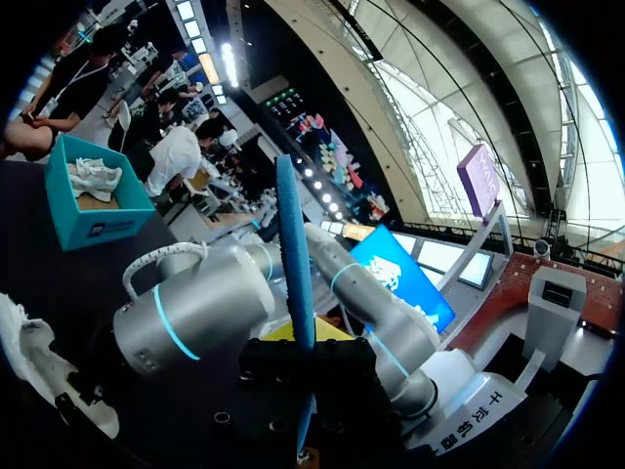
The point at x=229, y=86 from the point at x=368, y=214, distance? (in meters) Roughly 6.84 m.
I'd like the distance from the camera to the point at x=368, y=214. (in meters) Close to 6.88 m.
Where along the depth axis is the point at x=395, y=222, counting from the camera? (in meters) 6.72 m, roughly.
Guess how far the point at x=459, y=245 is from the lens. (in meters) 2.87 m from the camera.
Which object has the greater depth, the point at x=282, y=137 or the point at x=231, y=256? The point at x=282, y=137, by depth.
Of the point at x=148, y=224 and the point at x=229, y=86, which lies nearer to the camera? The point at x=148, y=224 is in front.
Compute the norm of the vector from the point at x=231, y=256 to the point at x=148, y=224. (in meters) Best guess: 0.79 m.
